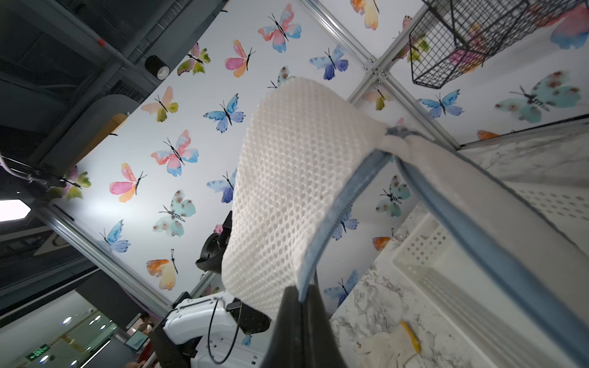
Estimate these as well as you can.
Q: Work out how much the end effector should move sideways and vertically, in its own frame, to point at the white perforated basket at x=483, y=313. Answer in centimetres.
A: Go 31.6 centimetres right and 25.3 centimetres down.
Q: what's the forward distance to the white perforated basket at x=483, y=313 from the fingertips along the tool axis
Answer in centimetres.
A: Roughly 15.9 centimetres ahead of the tips.
